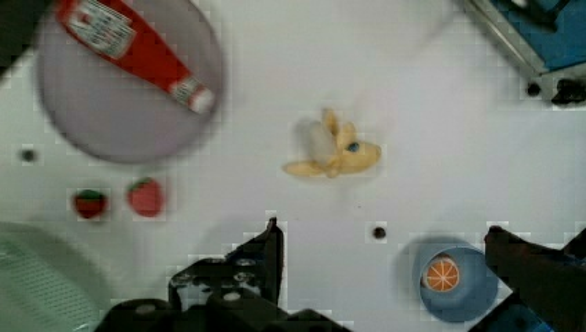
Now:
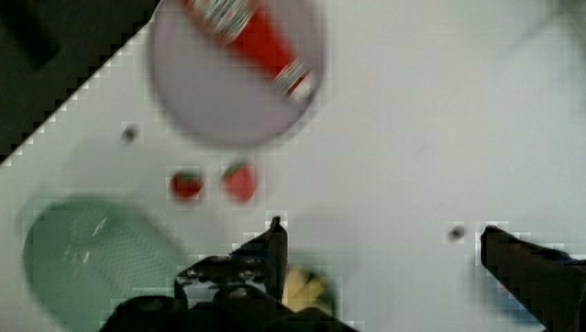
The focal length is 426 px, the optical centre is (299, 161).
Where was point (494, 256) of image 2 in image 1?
on the gripper
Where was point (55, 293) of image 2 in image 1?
hidden
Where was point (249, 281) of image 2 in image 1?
on the gripper
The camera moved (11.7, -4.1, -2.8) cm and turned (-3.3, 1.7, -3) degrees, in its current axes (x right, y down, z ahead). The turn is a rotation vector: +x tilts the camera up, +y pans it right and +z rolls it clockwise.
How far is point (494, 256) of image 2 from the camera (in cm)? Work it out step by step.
In image 1: it moves with the camera, so can't triangulate
Depth: about 15.9 cm
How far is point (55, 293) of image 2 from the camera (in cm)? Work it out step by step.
In image 1: hidden, so can't triangulate
Depth: about 59.7 cm
